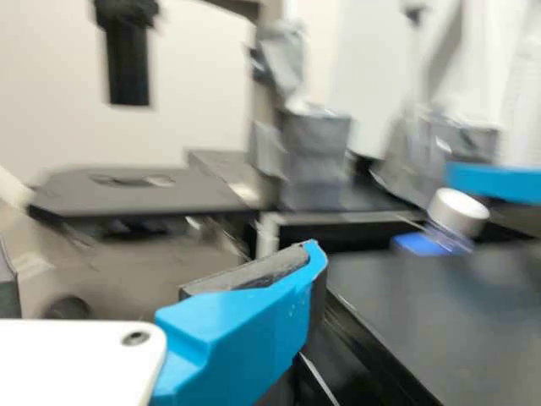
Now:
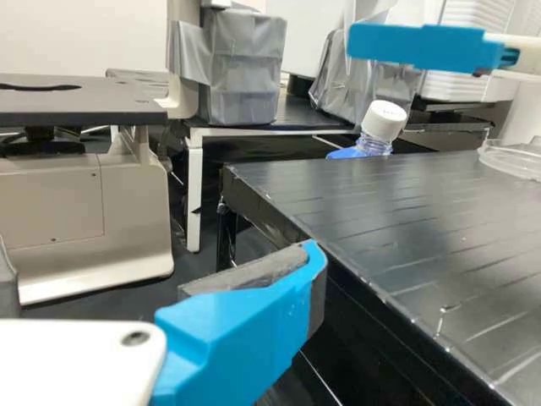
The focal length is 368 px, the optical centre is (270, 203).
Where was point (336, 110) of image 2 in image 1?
[402, 193]
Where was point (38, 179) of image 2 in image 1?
[133, 264]
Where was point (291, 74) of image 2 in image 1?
[357, 155]
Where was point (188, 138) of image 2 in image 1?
[257, 221]
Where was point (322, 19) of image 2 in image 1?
[386, 107]
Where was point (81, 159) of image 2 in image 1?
[169, 244]
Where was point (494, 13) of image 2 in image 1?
out of view
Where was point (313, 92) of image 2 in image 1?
[381, 175]
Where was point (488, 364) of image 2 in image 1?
out of view
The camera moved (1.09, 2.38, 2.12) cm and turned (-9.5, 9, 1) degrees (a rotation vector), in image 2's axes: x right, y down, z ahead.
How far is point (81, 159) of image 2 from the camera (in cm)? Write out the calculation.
Match in image 1: (169, 244)
Lens distortion: small
Corrected for the turn = (169, 244) rotated by (9.5, -9, -1) degrees = (104, 186)
Shift in y = 186 − 159 = 27 px
Pixels from centre = 186 − 203 = -17 px
Depth = (focal length × move down − pixels from centre × move ahead) / shift = (368 × 2.38 − (-17) × 2.12) / 27 = (875.84 − (-36.04)) / 27 = 911.88 / 27 = 33.8 cm
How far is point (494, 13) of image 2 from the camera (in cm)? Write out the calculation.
Match in image 1: out of view, so can't triangulate
Depth by eye ≈ 49.0 cm
